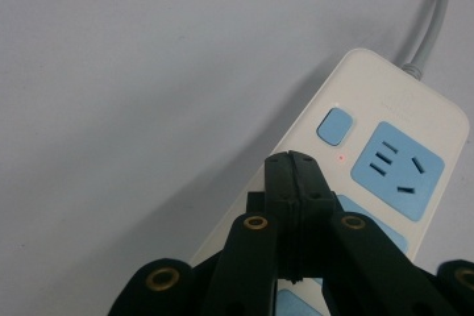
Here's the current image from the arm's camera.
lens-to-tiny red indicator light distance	121 mm.
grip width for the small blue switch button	11 mm.
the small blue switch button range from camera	125 mm.
